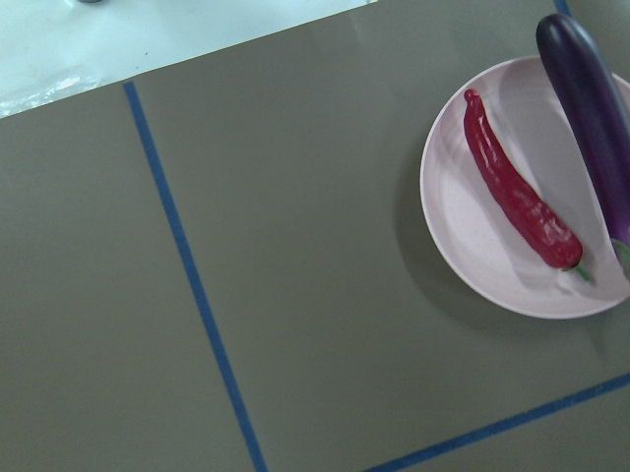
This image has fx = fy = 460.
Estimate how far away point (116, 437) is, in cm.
39.1
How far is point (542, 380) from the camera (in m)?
0.406
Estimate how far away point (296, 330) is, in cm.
40.1
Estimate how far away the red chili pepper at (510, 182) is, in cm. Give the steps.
Real size ≈ 16.2 cm
Edges: (465, 115), (569, 267)
Size in the image = √((569 - 465)² + (267 - 115)²) = 184 px
Depth = focal length × real size / size in the image = 460 × 16.2 / 184 = 40.5 cm
